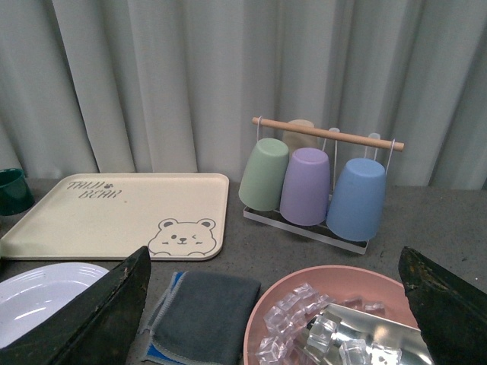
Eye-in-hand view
Robot, how far forward along the approach axis is the cup rack at [318, 232] from your fingertips in centimetres? No need to be exact. Answer in JSON.
=> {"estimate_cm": 34}
The plate at [34, 294], left of the hand or right of it? Answer in JSON.
=> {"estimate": "left"}
depth from camera for the plate at [34, 294]
(Unit: centimetres) No need to be exact. Answer in JSON.
=> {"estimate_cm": 41}
The plate at [34, 294]: does the gripper go up or down in its camera picture to point straight at it? Answer in JSON.
=> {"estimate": "down"}
Where is the cup rack at [318, 232] left-right relative to the gripper fingers, and how far in centimetres? No need to be exact. Answer in JSON. Count left as positive.
=> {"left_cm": -12}
